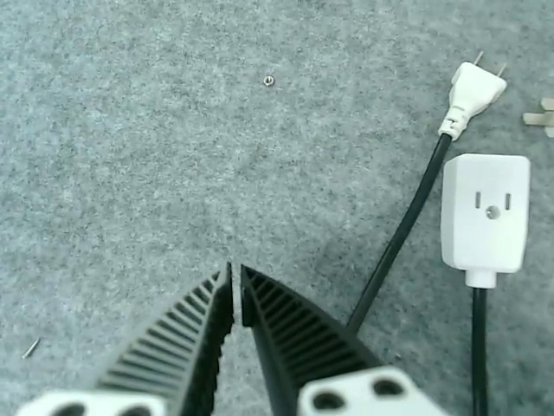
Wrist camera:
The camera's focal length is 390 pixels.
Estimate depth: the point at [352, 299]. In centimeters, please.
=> 17.9 cm
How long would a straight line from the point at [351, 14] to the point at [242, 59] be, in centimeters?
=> 6.4 cm
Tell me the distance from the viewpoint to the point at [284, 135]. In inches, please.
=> 7.8 in
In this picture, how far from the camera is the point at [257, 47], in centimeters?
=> 21.2 cm
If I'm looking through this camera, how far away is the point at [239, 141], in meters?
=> 0.200 m
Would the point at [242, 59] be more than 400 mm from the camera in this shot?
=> no
